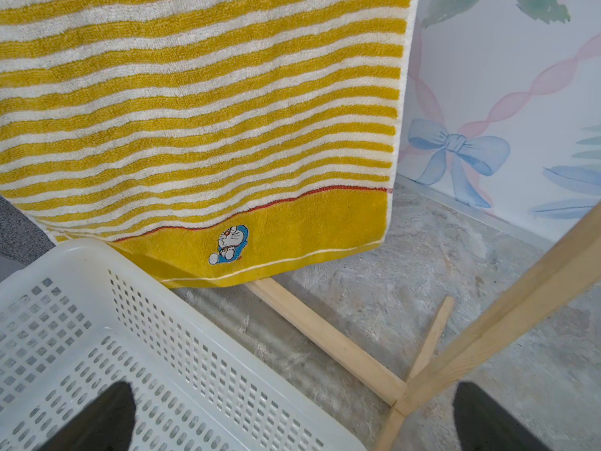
With the gripper at the image centre, which of its sides is more likely to bump the white basket at (73, 247), left or right? left
Looking at this photo directly, which side of the picture is the yellow-and-white striped towel at (151, 63) on, right or left? left
Want the yellow-and-white striped towel at (151, 63) closer to the image centre? Push it from which side, right or left? left
